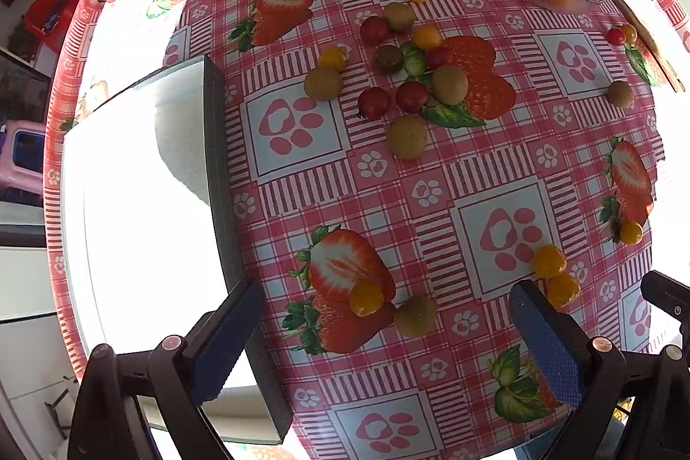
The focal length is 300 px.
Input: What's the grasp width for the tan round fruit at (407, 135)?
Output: roughly 26mm
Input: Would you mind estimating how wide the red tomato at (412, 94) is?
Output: roughly 23mm
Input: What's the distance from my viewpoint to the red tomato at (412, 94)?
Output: roughly 187mm
